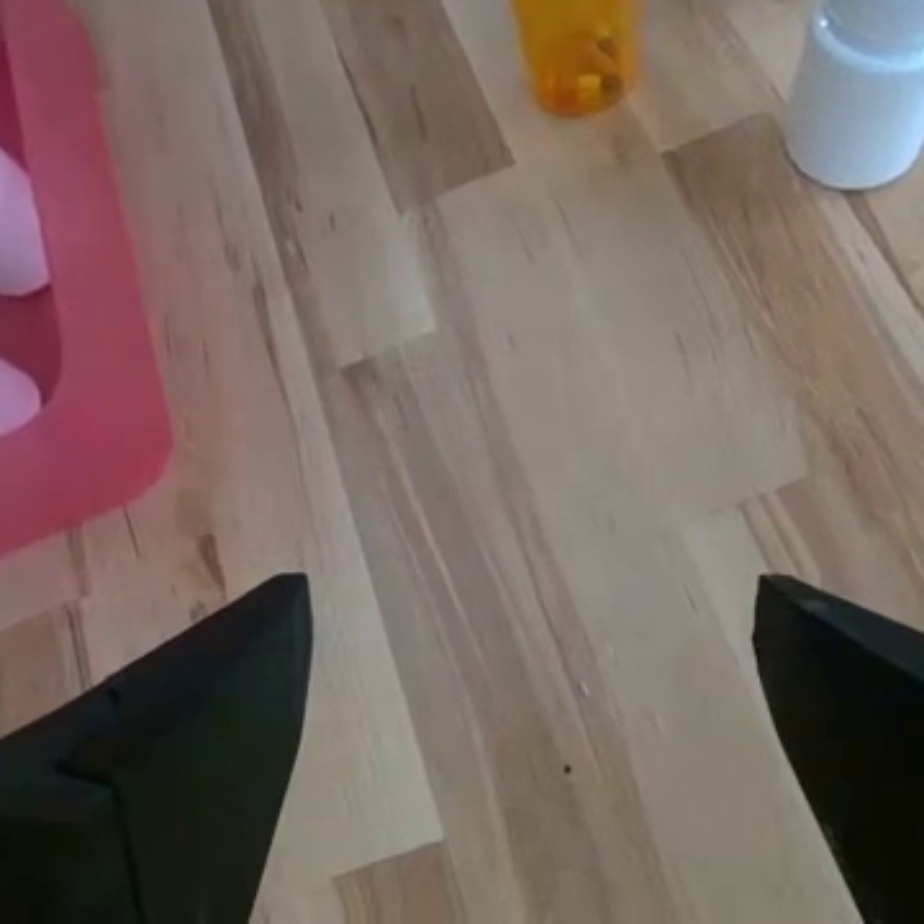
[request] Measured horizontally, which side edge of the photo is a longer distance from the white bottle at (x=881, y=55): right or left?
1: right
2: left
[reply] 2
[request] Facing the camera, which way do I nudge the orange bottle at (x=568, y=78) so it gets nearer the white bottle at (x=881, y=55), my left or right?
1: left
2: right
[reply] 1
